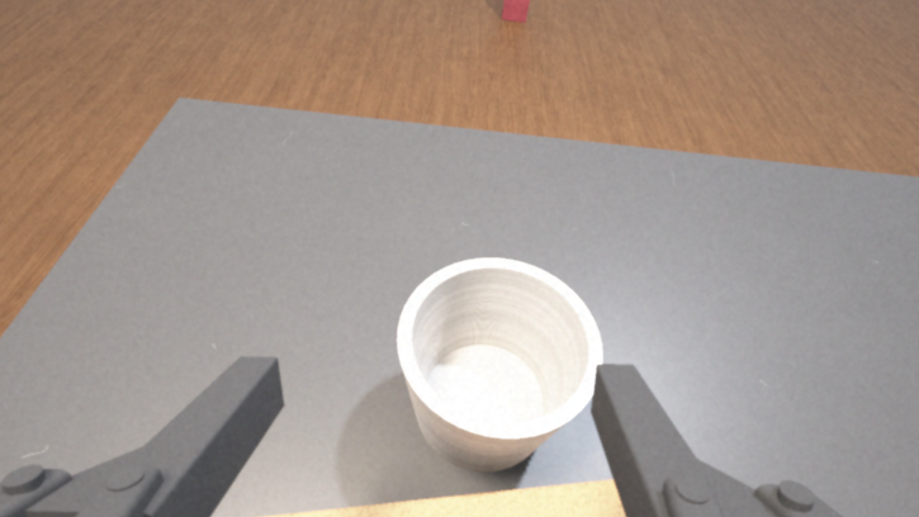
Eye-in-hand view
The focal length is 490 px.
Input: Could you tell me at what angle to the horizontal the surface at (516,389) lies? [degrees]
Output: 0
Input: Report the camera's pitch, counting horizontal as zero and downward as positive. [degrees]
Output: 49
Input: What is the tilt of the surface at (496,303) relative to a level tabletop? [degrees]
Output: 83
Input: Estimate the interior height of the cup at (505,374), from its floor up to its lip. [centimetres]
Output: 5
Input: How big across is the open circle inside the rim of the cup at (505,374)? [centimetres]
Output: 7
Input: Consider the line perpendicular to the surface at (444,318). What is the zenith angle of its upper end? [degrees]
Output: 83
